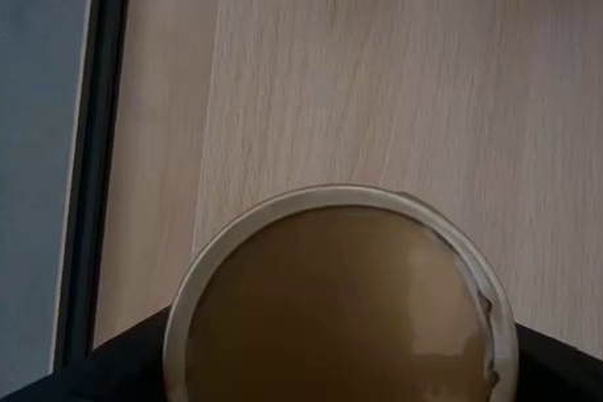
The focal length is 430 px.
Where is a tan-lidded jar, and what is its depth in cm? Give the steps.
Location: (340, 332)
Endpoints: (165, 330), (515, 330)
Size in the image = 515 - 165 = 350 px
Physical size ≈ 5.8 cm
Depth = focal length · physical size / size in the image = 430 · 5.8 / 350 = 7.1 cm
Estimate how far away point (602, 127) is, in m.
0.175
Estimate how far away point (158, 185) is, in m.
0.313
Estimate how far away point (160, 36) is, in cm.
31.3
